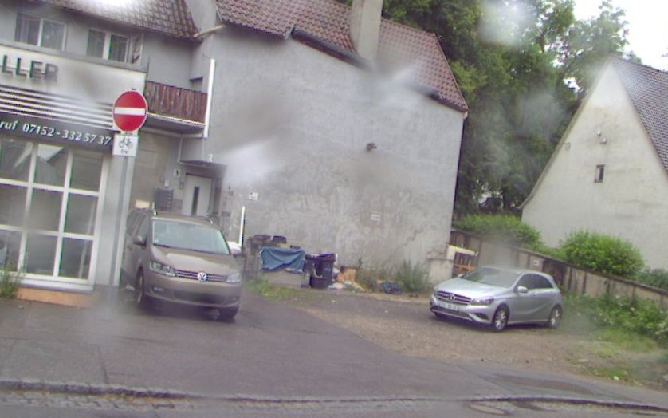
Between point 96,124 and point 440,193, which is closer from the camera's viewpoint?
point 96,124

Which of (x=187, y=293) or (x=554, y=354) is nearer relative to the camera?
(x=187, y=293)

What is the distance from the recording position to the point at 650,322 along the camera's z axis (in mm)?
19439

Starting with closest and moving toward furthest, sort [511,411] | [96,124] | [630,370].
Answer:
1. [511,411]
2. [96,124]
3. [630,370]

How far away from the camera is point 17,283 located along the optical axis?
11.7 metres

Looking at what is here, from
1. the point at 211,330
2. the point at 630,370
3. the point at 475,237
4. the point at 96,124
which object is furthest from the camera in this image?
the point at 475,237

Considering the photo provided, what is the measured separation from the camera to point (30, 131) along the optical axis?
11.5m

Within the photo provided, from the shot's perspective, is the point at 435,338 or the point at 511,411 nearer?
the point at 511,411

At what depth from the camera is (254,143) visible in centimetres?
2409

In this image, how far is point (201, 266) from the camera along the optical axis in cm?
1352

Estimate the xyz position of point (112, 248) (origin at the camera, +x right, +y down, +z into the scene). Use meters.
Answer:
(-3.60, 0.62, 12.66)

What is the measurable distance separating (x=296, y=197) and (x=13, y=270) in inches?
534

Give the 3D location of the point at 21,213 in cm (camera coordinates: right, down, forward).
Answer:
(-479, 6, 1189)

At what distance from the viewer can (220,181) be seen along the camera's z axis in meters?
24.7

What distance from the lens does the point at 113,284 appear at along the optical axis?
1264 centimetres

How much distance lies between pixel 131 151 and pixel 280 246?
11.1 metres

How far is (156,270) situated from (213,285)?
1.03 meters

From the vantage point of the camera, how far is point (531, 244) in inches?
1095

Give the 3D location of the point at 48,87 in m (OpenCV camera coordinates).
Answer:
(-4.53, -1.84, 12.36)

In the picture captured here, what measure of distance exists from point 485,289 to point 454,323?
3.61 feet

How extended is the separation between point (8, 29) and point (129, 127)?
498 inches

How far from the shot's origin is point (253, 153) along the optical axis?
79.0ft

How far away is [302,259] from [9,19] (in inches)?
406
